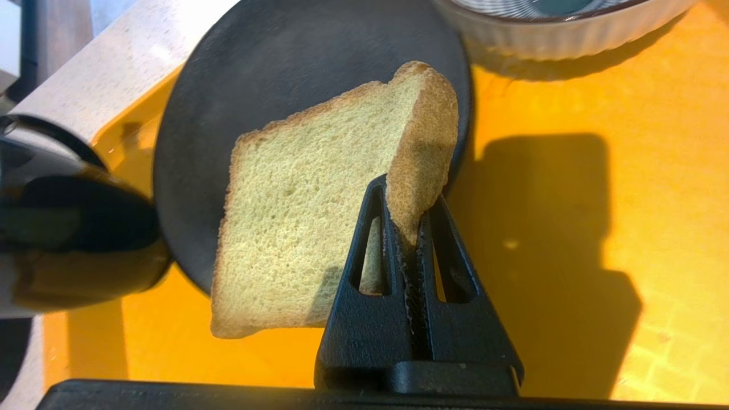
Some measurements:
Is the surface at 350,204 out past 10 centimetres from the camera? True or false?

true

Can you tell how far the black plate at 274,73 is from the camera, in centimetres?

22.9

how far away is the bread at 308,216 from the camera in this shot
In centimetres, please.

16.1

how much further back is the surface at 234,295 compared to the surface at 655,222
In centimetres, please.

2.9

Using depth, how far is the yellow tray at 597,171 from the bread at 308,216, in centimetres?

12.6

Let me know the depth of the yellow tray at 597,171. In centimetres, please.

15.6

